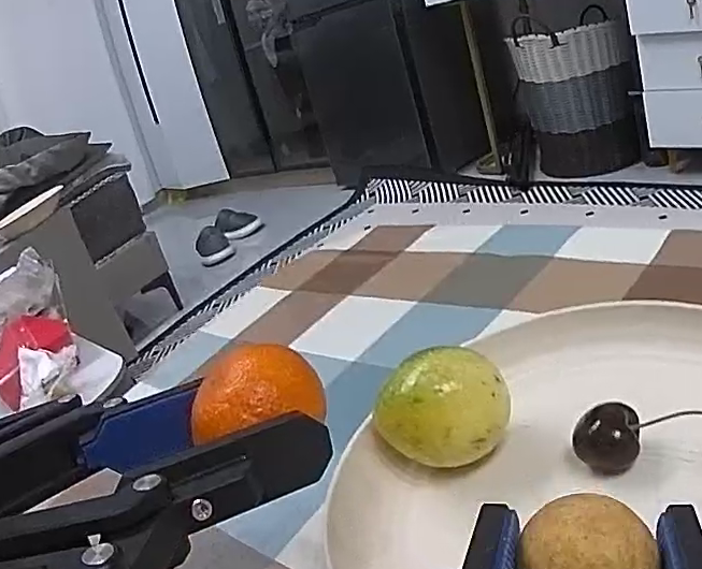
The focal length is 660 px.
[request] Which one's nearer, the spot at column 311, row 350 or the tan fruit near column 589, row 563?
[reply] The tan fruit near column 589, row 563, it seems.
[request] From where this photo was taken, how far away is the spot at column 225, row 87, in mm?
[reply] Its depth is about 2984 millimetres.
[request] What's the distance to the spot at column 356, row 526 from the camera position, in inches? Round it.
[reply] It's roughly 9 inches from the lens.
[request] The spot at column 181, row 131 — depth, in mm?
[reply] Its depth is about 3383 millimetres.
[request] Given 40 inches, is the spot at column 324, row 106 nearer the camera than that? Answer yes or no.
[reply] no
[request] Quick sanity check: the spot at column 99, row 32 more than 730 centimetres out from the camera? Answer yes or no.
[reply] no
